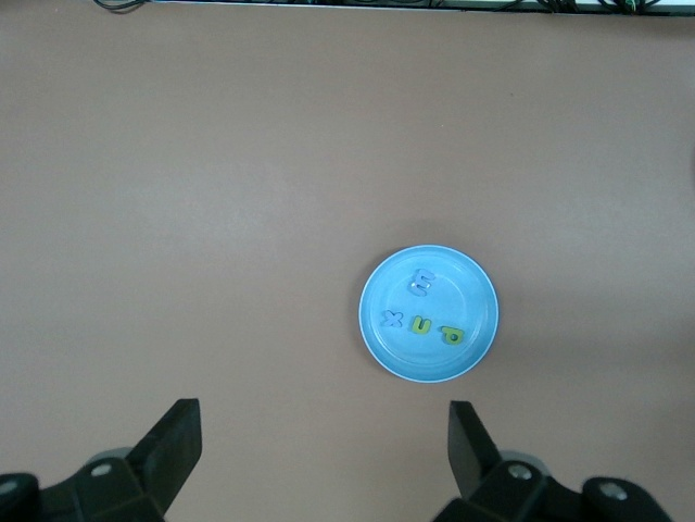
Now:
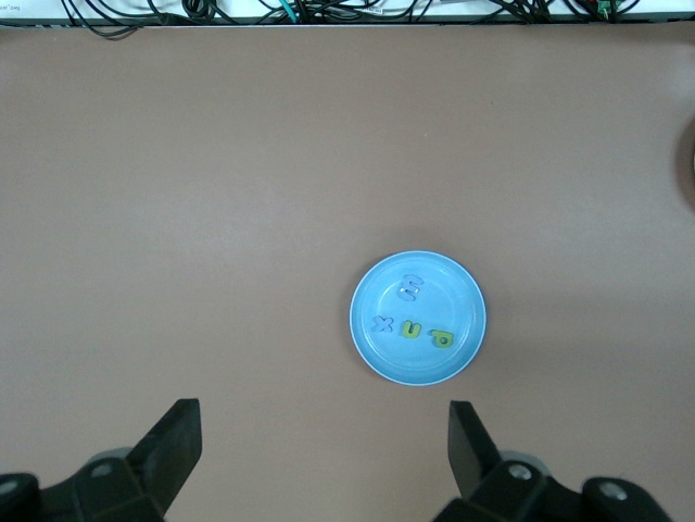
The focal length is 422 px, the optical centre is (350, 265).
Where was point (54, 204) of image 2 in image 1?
[53, 185]
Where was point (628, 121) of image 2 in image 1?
[650, 118]
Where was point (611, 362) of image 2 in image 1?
[622, 364]
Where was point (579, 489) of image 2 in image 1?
on the gripper
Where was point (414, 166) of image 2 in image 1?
[429, 158]
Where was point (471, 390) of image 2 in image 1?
[479, 389]
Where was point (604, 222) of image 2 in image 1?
[621, 221]
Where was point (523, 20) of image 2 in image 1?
[548, 8]
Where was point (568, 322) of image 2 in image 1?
[580, 322]
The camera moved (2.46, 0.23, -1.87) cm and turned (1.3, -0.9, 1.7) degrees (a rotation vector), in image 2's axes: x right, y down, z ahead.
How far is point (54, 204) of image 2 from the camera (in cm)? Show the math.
Match in image 1: (53, 185)
Lens distortion: small
Corrected for the turn = (53, 185) rotated by (-1.3, 0.9, -1.7) degrees = (62, 204)
Parallax in x = 62 - 54 = 8 px, too small to triangulate
Depth by eye ~ 66.7 cm
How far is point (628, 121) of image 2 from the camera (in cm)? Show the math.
Match in image 1: (650, 118)
Lens distortion: small
Corrected for the turn = (650, 118) rotated by (-1.3, 0.9, -1.7) degrees = (653, 118)
Parallax in x = 653 - 628 = 25 px
Pixels from centre = 653 - 350 = 303 px
Depth = (focal length * move right - pixels from centre * move ahead) / parallax = (422 * 2.46 - 303 * (-1.87)) / 25 = (1038.12 - (-566.61)) / 25 = 1604.73 / 25 = 64.2 cm
